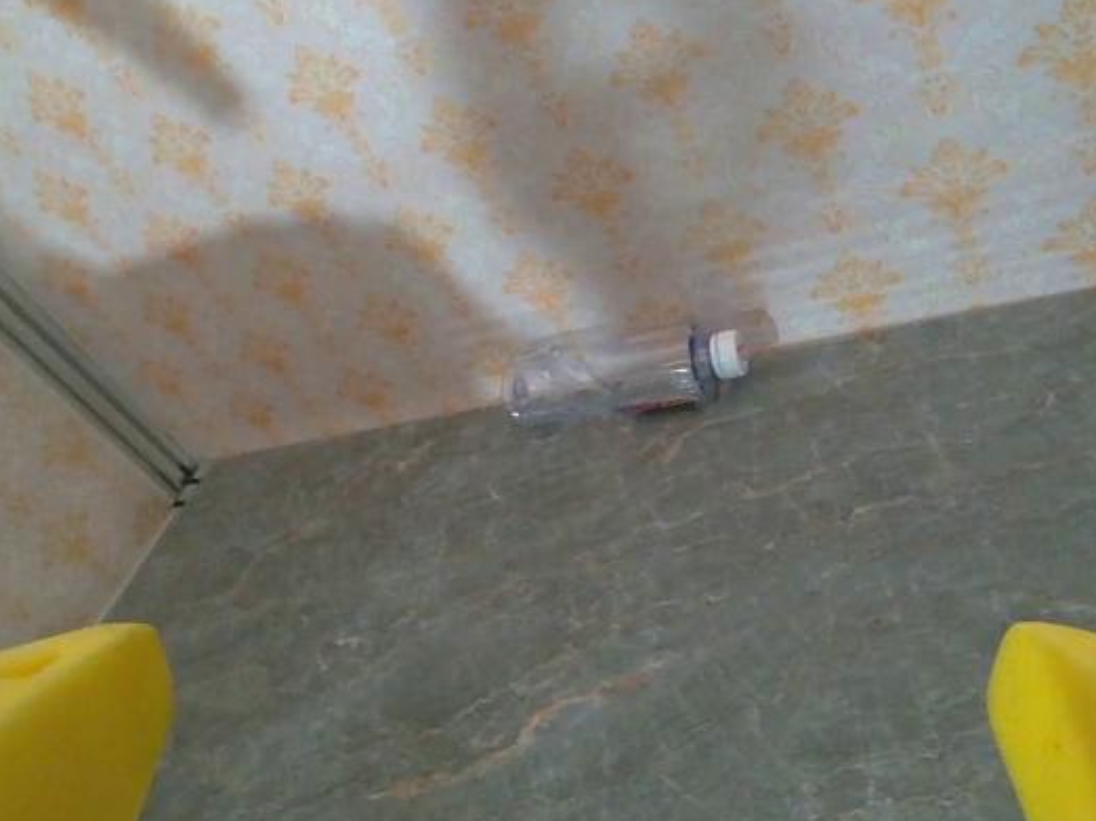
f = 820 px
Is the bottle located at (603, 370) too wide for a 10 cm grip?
No
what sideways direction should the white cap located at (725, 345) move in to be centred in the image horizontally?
Left
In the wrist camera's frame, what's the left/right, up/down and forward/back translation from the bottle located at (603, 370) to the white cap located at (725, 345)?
Right 8.0 cm, up 1.8 cm, back 4.4 cm
